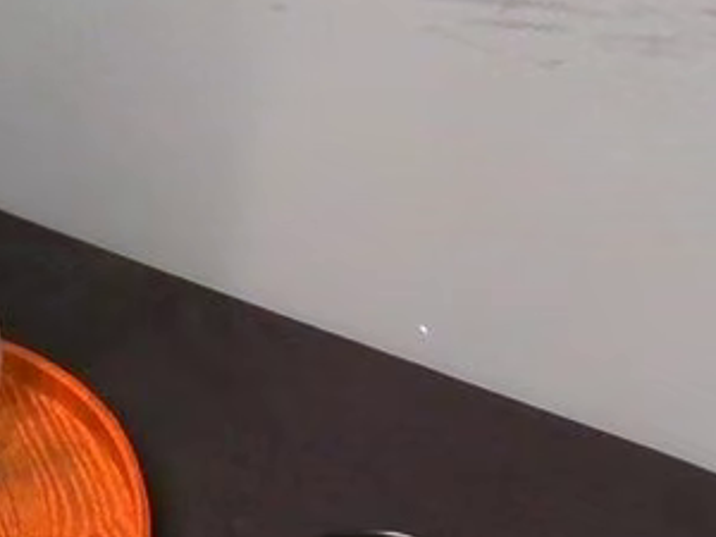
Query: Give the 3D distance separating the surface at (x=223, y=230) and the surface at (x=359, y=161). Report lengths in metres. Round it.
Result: 0.10 m.
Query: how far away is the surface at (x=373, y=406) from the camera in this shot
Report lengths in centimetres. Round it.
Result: 42 cm.
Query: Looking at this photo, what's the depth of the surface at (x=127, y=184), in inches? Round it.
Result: 21 in.
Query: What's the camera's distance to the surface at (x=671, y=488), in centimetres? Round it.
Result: 37 cm.
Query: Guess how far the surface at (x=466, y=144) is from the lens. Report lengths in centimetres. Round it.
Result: 42 cm.
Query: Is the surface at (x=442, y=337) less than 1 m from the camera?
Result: Yes.
